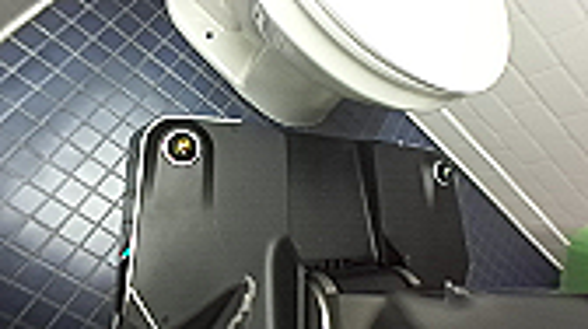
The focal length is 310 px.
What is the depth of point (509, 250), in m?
1.23
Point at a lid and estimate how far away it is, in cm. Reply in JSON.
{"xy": [439, 36], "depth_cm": 46.0}
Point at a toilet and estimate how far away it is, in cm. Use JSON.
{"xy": [407, 54], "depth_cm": 42.8}
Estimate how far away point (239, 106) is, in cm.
83.3
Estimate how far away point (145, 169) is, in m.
0.44
